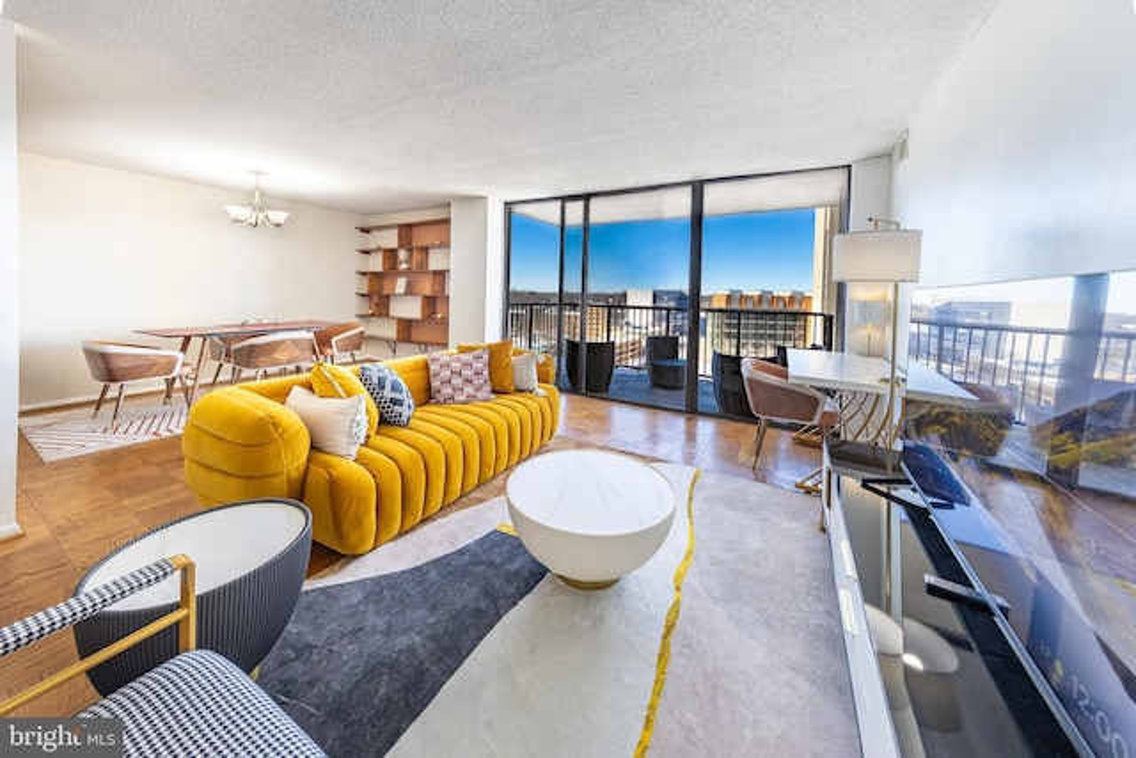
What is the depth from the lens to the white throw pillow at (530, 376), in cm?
345.7
